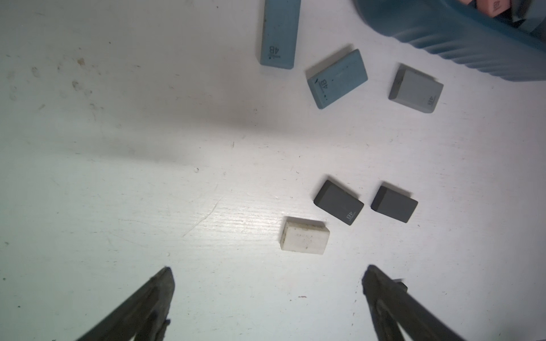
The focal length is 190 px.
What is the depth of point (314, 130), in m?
0.168
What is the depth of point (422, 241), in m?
0.227
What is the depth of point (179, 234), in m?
0.167
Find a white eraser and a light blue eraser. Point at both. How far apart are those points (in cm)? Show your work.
White eraser: pixel (304, 237), depth ≈ 18.2 cm
Light blue eraser: pixel (281, 12), depth ≈ 13.3 cm
Gap across the image ≈ 16.5 cm
Depth gap = 18.2 - 13.3 = 4.9 cm
Total distance = sqrt(gap across the image^2 + depth gap^2) = sqrt(16.5^2 + 4.9^2) = 17.2 cm
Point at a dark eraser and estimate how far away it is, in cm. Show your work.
Location: (334, 200)
Opposite edges: (331, 214), (346, 191)
Size in pixels = sqrt((346 - 331)^2 + (214 - 191)^2) = 27 px
Real size ≈ 2.4 cm
Depth = focal length * real size / size in pixels = 190 * 2.4 / 27 = 16.9 cm
